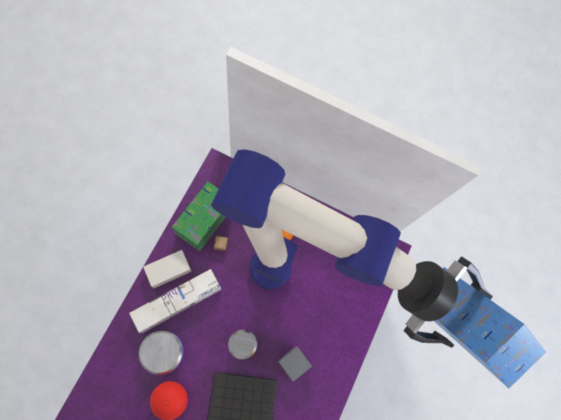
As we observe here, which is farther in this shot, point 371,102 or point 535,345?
point 371,102

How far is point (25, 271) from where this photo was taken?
1666 millimetres

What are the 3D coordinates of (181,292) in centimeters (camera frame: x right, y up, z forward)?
(-20.3, -17.1, 102.9)

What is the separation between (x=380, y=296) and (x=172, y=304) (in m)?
0.449

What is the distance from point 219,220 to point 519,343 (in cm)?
62.4

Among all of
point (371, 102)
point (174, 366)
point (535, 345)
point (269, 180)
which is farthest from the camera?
point (371, 102)

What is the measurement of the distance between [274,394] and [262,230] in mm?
471

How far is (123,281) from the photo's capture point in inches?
66.22

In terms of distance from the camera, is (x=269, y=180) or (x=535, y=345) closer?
(x=269, y=180)

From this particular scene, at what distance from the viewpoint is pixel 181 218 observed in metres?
1.037

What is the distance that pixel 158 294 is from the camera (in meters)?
1.063

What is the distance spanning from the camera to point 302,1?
2.034 m

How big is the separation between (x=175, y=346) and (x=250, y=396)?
182 millimetres

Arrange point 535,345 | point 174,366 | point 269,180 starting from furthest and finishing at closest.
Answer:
point 174,366 > point 535,345 > point 269,180

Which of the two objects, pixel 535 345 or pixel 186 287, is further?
pixel 186 287

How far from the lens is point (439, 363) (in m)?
1.693

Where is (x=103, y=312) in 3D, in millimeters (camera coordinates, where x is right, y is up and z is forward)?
(-586, -340, 1651)

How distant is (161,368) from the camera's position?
3.251ft

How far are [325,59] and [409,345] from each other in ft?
3.689

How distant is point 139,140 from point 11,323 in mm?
745

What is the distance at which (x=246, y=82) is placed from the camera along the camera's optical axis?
1029 millimetres

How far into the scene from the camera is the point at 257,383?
1015mm

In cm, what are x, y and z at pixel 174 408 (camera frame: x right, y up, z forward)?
(-20.2, -37.8, 94.9)
